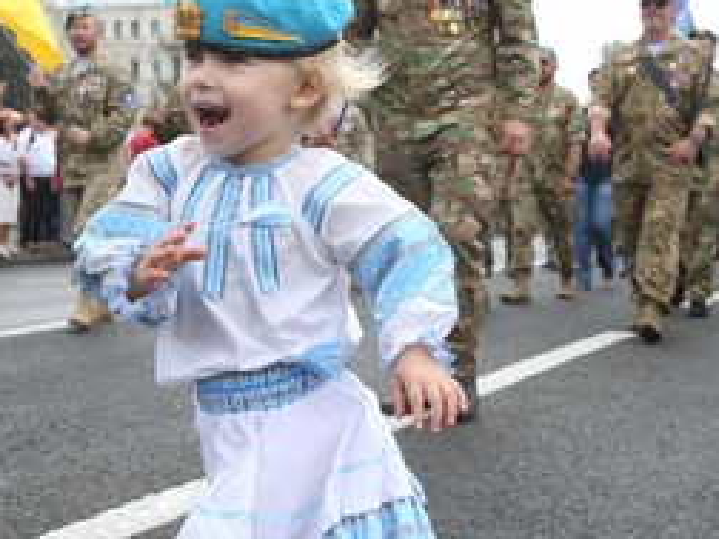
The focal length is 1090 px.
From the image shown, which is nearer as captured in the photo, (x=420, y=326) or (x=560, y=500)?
(x=420, y=326)

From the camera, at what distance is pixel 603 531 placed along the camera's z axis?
3091mm

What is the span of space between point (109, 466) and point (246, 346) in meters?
1.98

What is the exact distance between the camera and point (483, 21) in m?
4.76

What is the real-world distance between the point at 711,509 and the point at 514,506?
60 centimetres

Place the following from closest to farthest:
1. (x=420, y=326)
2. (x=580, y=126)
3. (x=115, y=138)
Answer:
1. (x=420, y=326)
2. (x=115, y=138)
3. (x=580, y=126)

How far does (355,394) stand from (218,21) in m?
0.73

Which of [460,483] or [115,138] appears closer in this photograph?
[460,483]

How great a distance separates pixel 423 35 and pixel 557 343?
8.52ft

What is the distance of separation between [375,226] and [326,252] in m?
0.12

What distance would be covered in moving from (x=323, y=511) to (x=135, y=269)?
532mm

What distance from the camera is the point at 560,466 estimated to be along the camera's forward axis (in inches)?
148

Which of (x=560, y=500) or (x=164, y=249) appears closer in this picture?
(x=164, y=249)

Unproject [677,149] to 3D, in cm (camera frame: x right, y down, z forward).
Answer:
(206, -77, 689)

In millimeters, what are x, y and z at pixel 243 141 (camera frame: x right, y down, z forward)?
(-211, -238, 2038)

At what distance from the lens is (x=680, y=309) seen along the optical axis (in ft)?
29.1

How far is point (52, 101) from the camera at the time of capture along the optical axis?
809 centimetres

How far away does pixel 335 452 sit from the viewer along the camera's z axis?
198cm

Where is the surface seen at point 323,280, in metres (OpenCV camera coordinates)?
(-0.06, 0.02, 2.04)

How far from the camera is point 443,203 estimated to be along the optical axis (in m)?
4.53

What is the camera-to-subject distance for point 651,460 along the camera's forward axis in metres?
3.83

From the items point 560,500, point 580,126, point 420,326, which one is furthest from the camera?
point 580,126

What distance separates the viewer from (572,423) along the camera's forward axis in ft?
14.4
